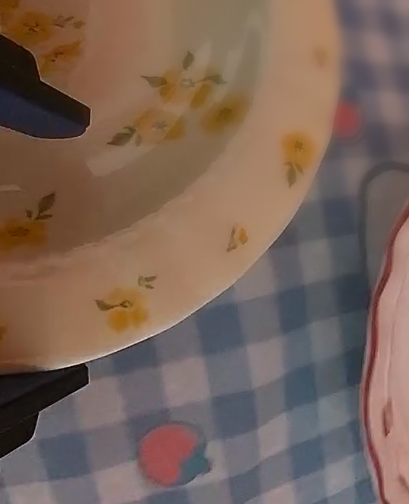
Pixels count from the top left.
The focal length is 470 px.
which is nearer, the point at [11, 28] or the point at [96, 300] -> the point at [96, 300]
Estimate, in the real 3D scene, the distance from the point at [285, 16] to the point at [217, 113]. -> 39 millimetres
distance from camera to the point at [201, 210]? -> 113 millimetres
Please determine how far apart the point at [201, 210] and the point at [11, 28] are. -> 82 millimetres
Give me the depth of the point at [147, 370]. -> 143 millimetres
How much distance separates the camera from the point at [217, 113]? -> 123 millimetres
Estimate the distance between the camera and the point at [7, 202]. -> 111 millimetres
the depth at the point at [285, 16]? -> 127 millimetres
